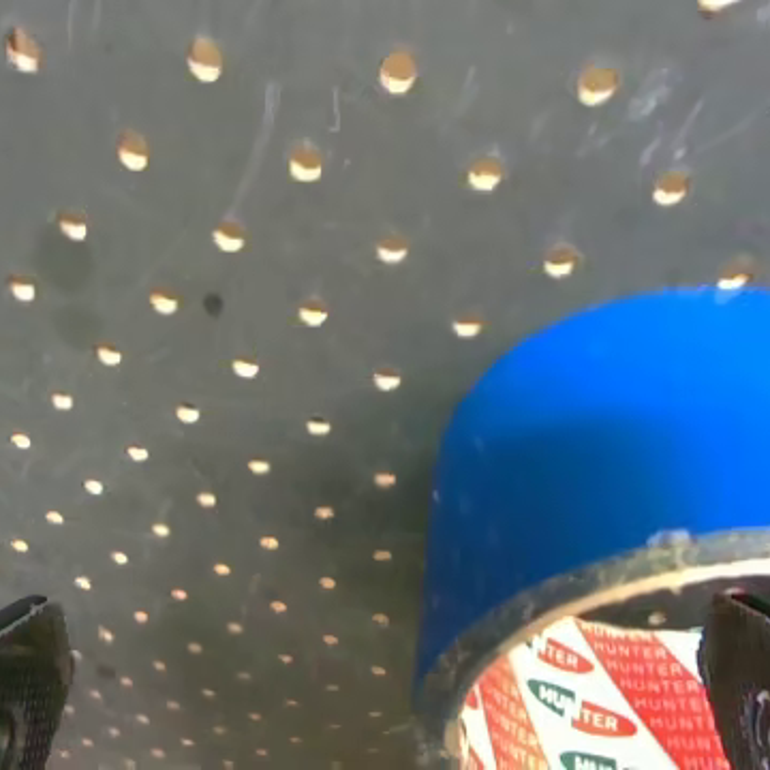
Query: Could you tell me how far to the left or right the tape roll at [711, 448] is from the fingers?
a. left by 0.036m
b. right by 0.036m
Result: b
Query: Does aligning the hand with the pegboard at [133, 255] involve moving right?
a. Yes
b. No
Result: b
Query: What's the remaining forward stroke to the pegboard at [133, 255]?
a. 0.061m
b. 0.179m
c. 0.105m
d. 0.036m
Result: d
